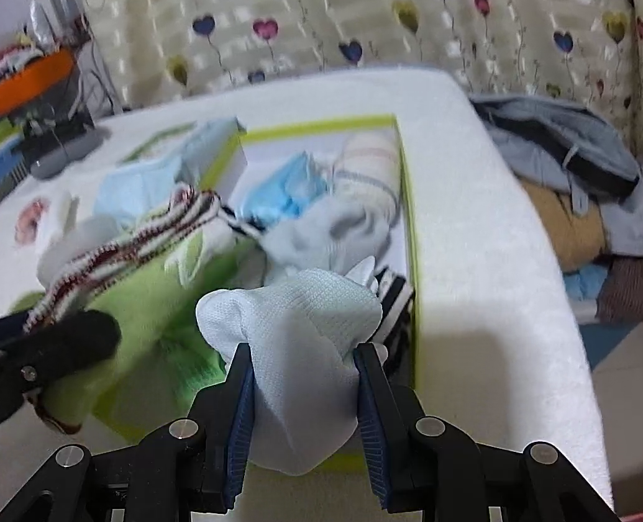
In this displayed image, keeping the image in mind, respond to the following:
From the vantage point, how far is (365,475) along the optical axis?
5.78 inches

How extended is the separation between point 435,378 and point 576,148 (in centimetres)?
48.9

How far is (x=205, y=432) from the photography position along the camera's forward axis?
75mm

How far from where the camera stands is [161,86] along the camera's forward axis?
0.696 metres

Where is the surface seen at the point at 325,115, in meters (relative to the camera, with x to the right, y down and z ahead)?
(0.006, -0.168, 0.422)

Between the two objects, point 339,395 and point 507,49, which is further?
point 507,49

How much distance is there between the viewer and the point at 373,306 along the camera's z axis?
0.124m

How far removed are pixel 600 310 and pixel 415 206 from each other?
509mm

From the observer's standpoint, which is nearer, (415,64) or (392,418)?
(392,418)

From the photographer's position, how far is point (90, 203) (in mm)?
395

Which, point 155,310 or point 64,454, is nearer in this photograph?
point 64,454

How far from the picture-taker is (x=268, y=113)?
1.510 feet

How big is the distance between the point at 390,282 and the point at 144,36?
0.762 meters

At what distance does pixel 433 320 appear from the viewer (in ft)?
0.653

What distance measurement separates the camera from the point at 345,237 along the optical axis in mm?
198

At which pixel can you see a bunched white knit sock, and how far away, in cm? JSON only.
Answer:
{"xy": [298, 334], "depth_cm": 10.4}

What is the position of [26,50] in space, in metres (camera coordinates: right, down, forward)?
(-0.732, -0.533, 0.633)

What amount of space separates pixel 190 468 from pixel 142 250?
88 mm
